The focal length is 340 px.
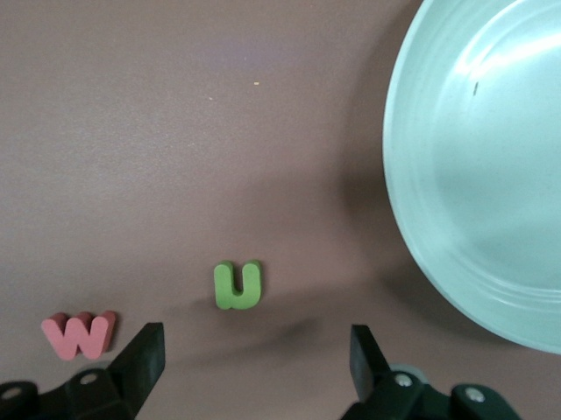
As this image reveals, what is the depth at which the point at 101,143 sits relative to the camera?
6.74 inches

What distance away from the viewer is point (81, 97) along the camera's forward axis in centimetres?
16.8

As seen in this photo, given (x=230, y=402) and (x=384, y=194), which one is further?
(x=230, y=402)

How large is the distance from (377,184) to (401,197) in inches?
0.93

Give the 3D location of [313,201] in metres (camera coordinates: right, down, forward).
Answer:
(0.016, -0.005, 0.172)

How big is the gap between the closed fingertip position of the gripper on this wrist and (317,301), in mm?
36

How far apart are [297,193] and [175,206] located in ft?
0.207

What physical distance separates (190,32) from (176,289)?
13.0 centimetres

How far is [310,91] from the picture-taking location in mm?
164

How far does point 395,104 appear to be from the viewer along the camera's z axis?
5.48 inches

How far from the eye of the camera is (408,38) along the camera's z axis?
0.437 ft

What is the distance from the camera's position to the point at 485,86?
157 millimetres

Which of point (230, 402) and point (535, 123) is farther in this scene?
point (230, 402)

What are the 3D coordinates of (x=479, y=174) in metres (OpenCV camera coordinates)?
(0.095, -0.018, 0.163)

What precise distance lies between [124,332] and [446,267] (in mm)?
172

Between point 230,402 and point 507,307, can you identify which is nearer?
point 507,307

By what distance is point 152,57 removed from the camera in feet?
0.539

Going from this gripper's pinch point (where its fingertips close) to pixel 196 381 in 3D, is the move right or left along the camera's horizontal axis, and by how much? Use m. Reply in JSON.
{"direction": "left", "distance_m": 0.038}

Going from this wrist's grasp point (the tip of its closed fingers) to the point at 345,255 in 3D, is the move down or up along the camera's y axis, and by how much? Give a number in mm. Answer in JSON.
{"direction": "up", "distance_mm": 37}

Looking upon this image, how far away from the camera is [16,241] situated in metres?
0.180

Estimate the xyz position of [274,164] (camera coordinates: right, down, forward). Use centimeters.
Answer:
(-0.4, -2.4, 17.0)

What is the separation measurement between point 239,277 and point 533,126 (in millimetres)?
162

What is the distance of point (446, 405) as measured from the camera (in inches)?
3.97

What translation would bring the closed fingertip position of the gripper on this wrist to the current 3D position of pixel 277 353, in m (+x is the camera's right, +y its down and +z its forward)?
(0.008, 0.019, 0.022)
